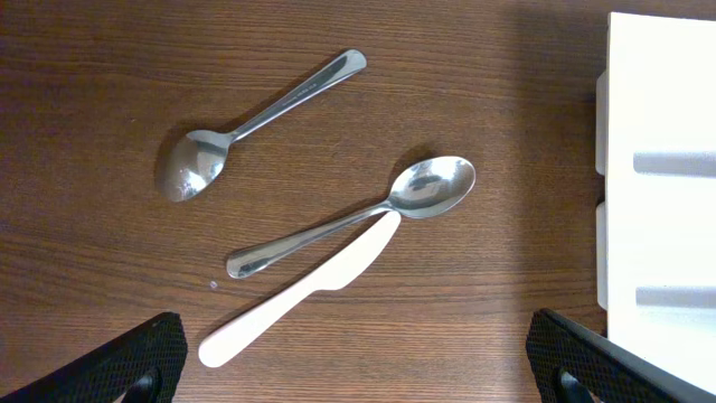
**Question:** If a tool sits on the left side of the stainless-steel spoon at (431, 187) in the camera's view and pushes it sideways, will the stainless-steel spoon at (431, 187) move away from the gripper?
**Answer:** Yes.

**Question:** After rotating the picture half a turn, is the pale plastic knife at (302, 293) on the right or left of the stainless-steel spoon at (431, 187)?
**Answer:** Right.

